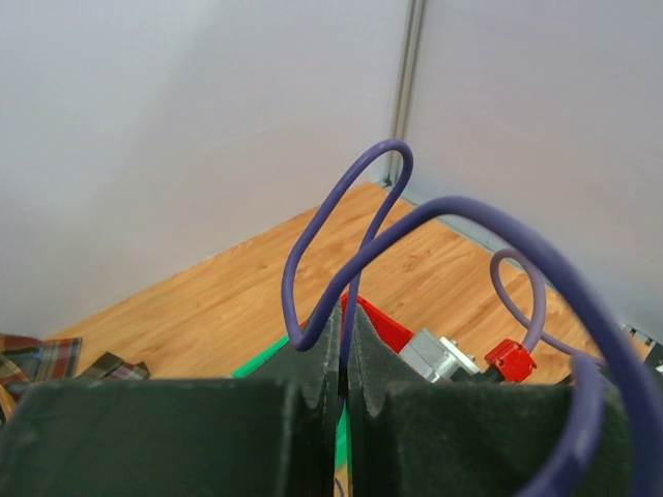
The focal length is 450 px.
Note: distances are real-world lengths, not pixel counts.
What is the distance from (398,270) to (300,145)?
32.3cm

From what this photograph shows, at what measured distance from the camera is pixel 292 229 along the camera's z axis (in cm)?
98.6

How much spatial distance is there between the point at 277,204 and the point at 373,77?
34.3 cm

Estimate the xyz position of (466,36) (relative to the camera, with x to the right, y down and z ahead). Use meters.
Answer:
(0.268, -0.420, 0.877)

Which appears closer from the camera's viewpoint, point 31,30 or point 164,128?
point 31,30

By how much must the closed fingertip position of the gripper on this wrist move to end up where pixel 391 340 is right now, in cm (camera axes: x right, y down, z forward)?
(9.0, 12.5, 55.5)

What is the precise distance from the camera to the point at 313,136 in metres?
0.93

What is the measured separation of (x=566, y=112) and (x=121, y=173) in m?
0.77

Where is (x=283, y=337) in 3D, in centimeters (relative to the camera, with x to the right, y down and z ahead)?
(-8.2, 15.1, 76.5)

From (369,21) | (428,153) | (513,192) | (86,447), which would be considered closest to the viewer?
(86,447)

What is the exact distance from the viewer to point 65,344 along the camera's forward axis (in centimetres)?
72.6

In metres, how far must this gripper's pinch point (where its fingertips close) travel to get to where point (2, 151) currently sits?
0.60

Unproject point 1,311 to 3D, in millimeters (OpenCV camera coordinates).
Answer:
(-489, 93, 671)

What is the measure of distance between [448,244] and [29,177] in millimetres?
758

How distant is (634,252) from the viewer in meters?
0.81

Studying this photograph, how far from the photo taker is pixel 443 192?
1.09 metres

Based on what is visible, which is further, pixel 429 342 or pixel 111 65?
pixel 111 65

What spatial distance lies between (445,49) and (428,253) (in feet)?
1.40

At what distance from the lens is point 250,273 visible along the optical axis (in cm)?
87.7

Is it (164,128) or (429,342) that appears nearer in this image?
(429,342)

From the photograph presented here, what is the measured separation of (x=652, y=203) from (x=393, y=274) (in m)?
0.47

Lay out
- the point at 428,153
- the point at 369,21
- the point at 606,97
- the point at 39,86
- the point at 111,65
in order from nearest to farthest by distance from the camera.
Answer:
1. the point at 39,86
2. the point at 111,65
3. the point at 606,97
4. the point at 369,21
5. the point at 428,153

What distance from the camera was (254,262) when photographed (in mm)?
902

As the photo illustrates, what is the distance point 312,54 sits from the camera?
2.687 feet

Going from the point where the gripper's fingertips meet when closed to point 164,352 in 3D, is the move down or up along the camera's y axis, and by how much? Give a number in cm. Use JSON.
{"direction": "down", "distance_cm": 14.9}

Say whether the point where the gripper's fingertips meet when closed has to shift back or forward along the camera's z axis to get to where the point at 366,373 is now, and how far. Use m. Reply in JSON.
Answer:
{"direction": "back", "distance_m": 0.063}

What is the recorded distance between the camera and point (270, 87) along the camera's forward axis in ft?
2.61
